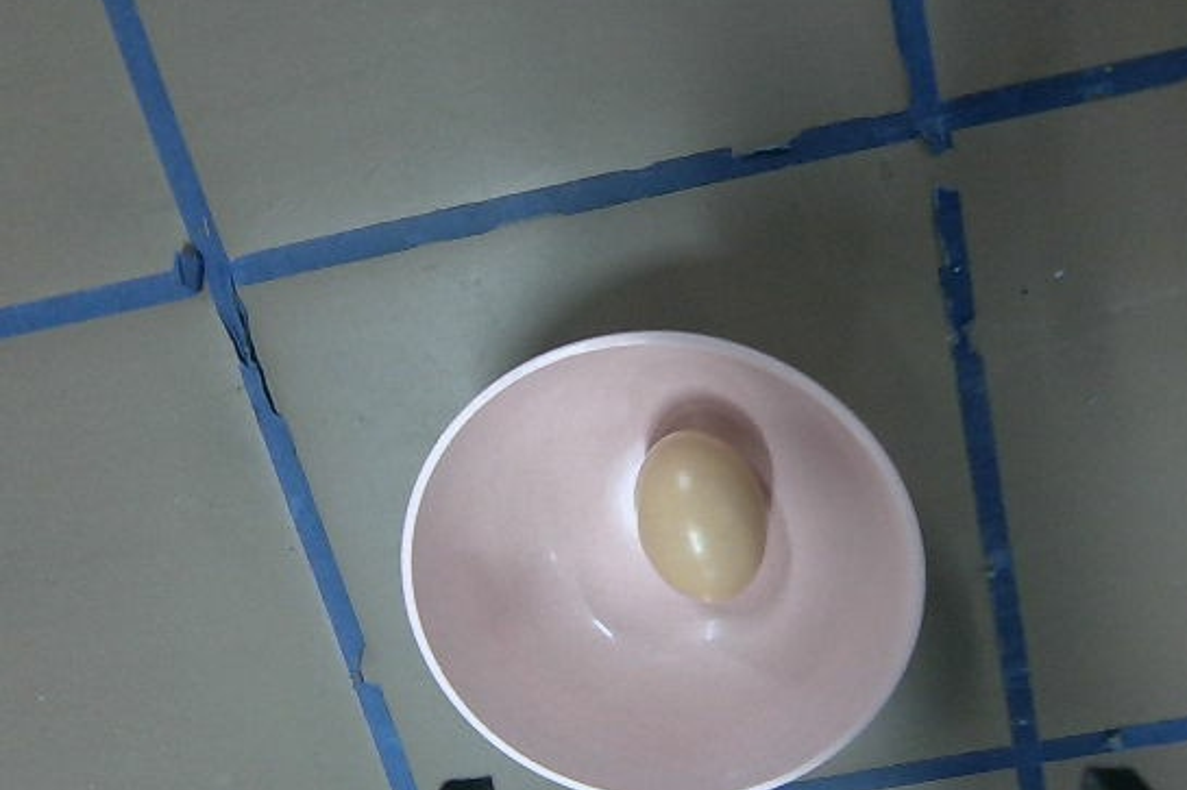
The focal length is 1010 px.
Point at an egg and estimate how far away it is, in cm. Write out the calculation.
Location: (700, 497)
Edges: (702, 431), (702, 599)
Apparent size = 599 - 431 = 168 px
True size ≈ 5.3 cm
Distance = focal length * true size / apparent size = 1010 * 5.3 / 168 = 31.9 cm
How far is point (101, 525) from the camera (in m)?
0.36
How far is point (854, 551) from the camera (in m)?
0.32
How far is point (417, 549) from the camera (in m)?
0.29
